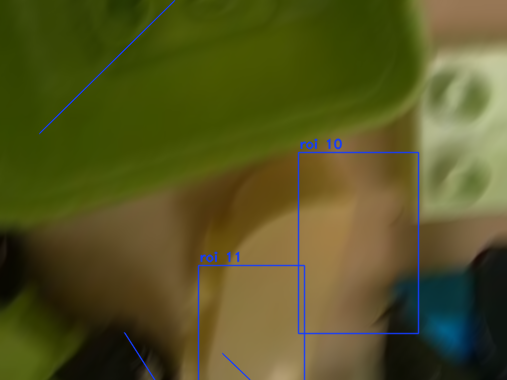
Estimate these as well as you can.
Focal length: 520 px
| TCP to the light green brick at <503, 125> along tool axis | 19 mm |
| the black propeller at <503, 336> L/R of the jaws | Right |
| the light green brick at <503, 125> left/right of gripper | Right |
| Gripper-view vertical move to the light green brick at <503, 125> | Up |
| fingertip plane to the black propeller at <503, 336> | 6 mm |
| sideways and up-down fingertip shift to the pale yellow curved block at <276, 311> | Right 3 mm / up 7 mm |
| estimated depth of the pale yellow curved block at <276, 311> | 92 mm |
